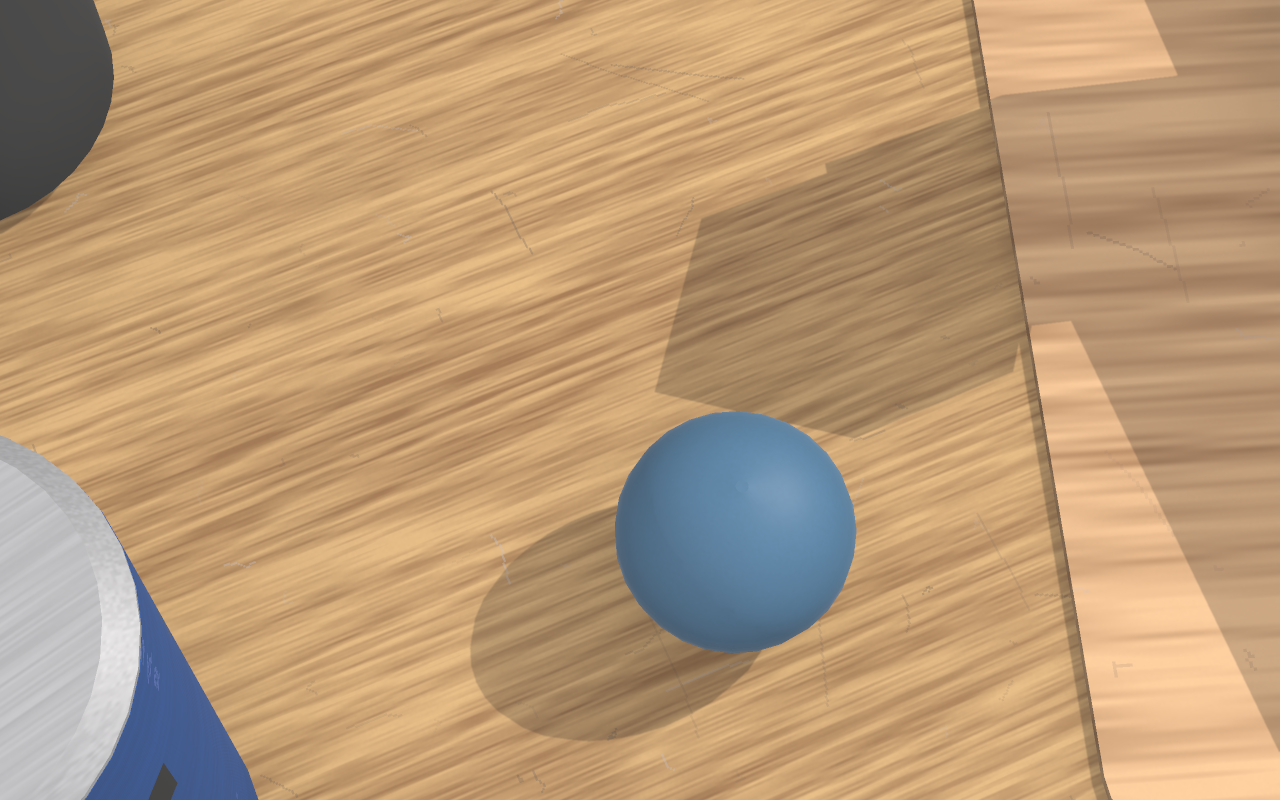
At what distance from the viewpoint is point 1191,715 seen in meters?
0.400

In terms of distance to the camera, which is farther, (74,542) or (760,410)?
(760,410)

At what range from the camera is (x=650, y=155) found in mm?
449

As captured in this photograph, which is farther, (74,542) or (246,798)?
(246,798)

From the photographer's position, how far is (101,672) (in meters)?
0.276

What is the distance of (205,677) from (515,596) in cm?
5.8

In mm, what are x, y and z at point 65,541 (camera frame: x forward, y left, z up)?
(283, 74, -18)

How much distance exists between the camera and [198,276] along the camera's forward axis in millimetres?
436

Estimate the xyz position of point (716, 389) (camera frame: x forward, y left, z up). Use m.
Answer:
(0.428, -0.015, 0.002)

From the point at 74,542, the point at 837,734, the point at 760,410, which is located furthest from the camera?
the point at 760,410

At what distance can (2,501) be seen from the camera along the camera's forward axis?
0.936ft

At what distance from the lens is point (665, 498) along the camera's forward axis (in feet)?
1.236

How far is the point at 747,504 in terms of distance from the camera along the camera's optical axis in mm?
372

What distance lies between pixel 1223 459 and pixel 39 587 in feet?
0.769

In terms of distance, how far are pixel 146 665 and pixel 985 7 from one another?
0.252 m

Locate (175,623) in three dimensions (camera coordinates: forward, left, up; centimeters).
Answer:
(40.6, 8.5, -4.1)

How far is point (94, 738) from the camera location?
274 mm

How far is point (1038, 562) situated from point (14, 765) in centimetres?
20.9

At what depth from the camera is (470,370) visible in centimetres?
42.8

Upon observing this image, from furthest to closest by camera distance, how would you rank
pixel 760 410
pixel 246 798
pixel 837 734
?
pixel 760 410 > pixel 837 734 > pixel 246 798

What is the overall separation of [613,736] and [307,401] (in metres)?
0.089

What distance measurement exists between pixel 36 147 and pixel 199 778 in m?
0.152
